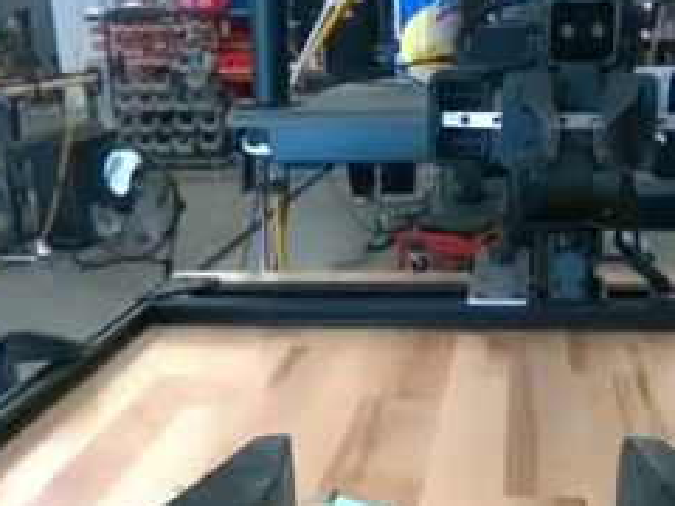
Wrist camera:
(1) Distance from point column 85, row 37 to point column 26, row 122? Answer in cm. Use a full sentence.
Solution: The 3D distance between point column 26, row 122 and point column 85, row 37 comes to 47 centimeters.
(2) Do you think point column 1, row 234 or point column 9, row 302 is closer to the camera? Use a full sentence.
Solution: Between point column 1, row 234 and point column 9, row 302, the one closer to the camera is point column 9, row 302.
(3) Point column 85, row 37 or point column 136, row 448, farther from camera? Use a full sentence.
Solution: Ranking point column 85, row 37 and point column 136, row 448 by depth, the farther comes out as point column 85, row 37.
(4) Find out if point column 215, row 21 is farther than 790 centimeters from the camera
True or false?
Solution: False.
(5) Camera distance of point column 26, row 122? Answer in cm. Use a full sentence.
Solution: From the lens, point column 26, row 122 is about 364 centimeters away.
(6) Not the pixel distance, the real one: how far is point column 215, row 21 from point column 622, row 335? Answer in cm. Use a full sentence.
Solution: The segment joining point column 215, row 21 and point column 622, row 335 has a length of 332 centimeters.
